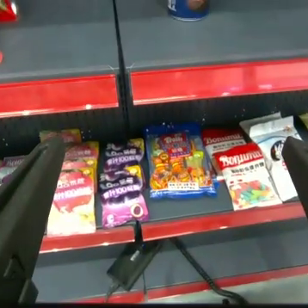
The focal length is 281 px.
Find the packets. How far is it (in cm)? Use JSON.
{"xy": [176, 162], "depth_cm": 72.0}
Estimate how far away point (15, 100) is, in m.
0.34
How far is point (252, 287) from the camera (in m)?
1.03
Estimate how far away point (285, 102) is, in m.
0.82
